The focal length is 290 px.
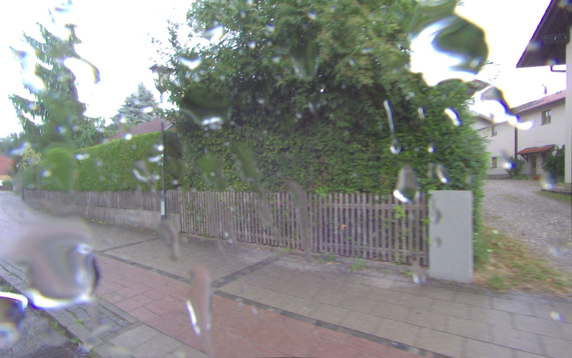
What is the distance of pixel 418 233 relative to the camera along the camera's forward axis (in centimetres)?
411

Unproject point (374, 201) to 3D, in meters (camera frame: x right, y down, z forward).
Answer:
(1.36, 0.25, 4.51)

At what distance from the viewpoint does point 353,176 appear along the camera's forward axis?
15.4 ft

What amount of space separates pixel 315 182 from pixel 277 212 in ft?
3.15

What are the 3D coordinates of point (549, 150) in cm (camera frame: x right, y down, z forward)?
(2521, -313, 2799)

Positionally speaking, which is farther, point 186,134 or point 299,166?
point 186,134

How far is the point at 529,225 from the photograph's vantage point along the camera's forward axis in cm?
695

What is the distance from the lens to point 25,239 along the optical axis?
24.7 feet

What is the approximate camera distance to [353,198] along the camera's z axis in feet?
15.3

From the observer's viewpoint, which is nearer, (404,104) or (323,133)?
(404,104)

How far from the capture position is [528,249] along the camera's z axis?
506 cm

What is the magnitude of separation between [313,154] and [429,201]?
1.96 meters

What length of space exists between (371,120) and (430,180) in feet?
4.08

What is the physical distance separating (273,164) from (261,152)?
369mm

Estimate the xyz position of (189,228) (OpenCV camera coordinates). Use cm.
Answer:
(-238, 103, 715)

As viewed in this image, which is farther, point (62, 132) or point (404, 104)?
point (62, 132)

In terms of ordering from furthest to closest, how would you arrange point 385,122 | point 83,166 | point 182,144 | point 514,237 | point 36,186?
point 36,186 → point 83,166 → point 182,144 → point 514,237 → point 385,122

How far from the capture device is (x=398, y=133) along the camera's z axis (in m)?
4.61

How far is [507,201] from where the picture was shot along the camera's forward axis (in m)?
11.0

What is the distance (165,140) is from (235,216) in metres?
3.06

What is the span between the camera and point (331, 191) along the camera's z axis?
4970mm

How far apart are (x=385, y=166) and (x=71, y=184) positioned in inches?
507

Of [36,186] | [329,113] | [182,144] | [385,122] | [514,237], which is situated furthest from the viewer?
[36,186]
